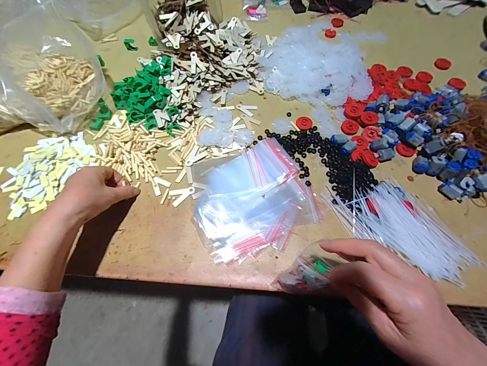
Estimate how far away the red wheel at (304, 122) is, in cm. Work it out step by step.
Edges: (295, 123), (313, 123)
Actual size ≈ 3.6 cm
Apparent size = 313 - 295 = 18 px
Focal length ≈ 220 px
Depth = focal length · actual size / apparent size = 220 · 3.6 / 18 = 44.0 cm
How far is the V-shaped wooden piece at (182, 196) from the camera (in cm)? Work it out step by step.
Edges: (172, 205), (194, 187)
Actual size ≈ 4.9 cm
Apparent size = √((194 - 172)² + (205 - 187)²) = 28 px
Depth = focal length · actual size / apparent size = 220 · 4.9 / 28 = 38.5 cm
